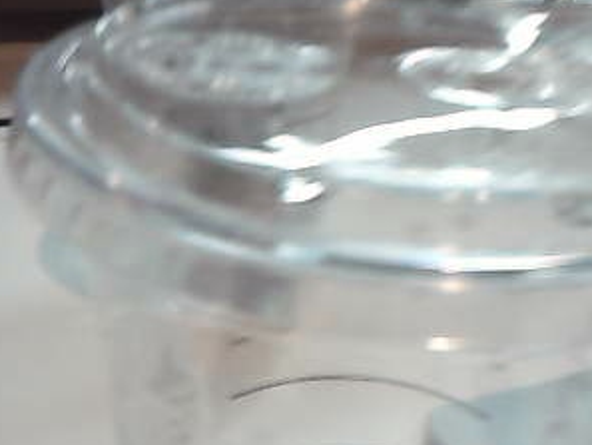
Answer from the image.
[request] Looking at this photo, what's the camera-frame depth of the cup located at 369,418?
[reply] 0.290 m
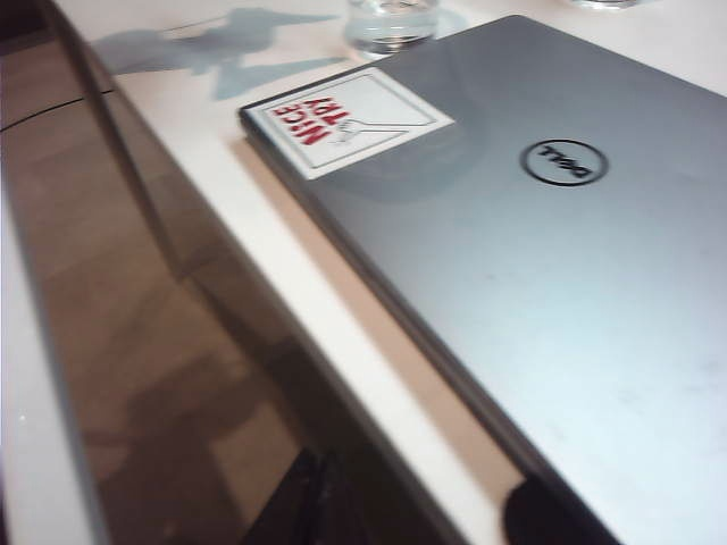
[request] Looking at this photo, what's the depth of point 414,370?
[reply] 0.201 m
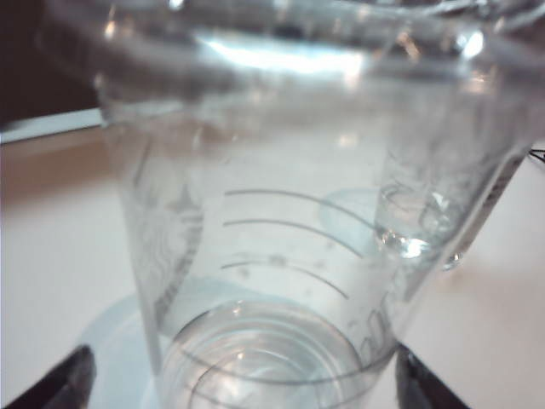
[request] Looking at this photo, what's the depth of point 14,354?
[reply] 0.168 m
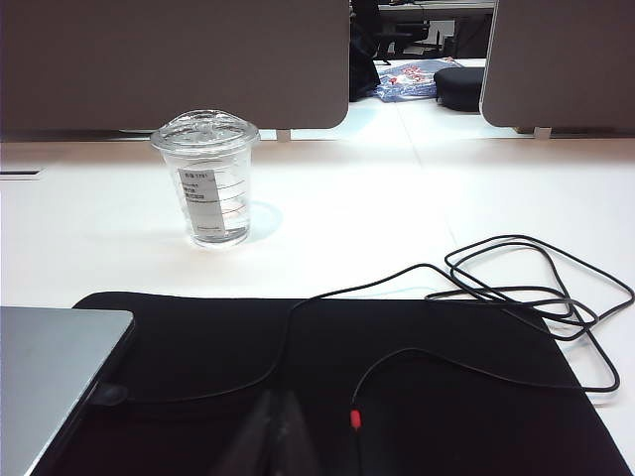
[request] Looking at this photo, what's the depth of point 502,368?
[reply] 0.295 m
